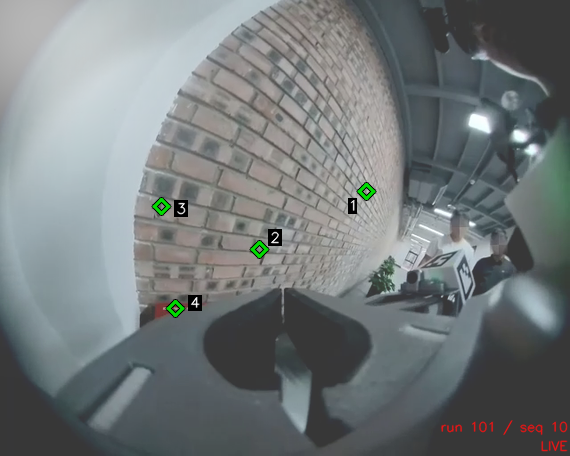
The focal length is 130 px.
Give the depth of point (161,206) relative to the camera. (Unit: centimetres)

~25.3cm

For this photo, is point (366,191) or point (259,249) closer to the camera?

point (259,249)

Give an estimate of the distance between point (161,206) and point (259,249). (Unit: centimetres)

~34.4cm

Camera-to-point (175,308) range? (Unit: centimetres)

~30.9cm

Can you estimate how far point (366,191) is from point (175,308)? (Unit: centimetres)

~129.9cm

